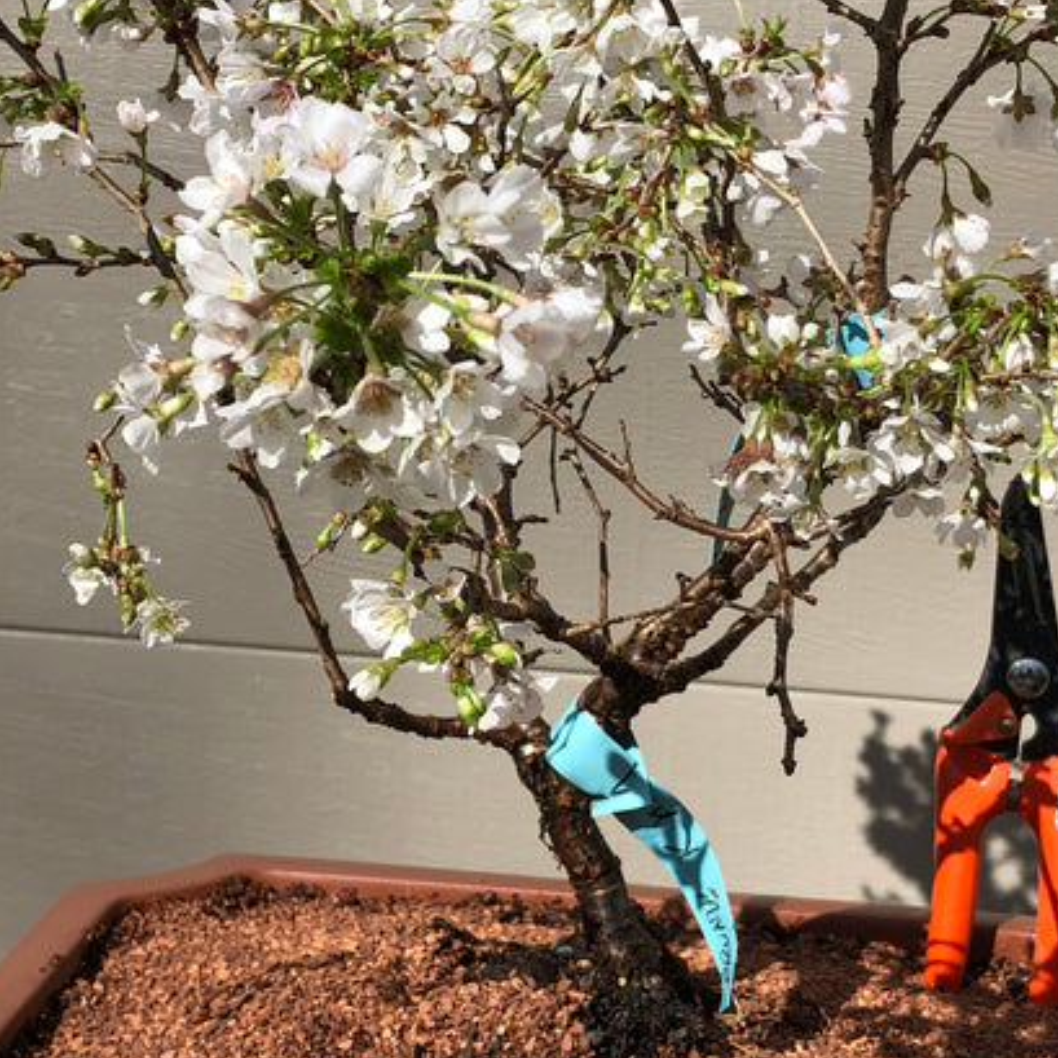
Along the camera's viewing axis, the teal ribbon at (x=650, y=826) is 985 millimetres out.
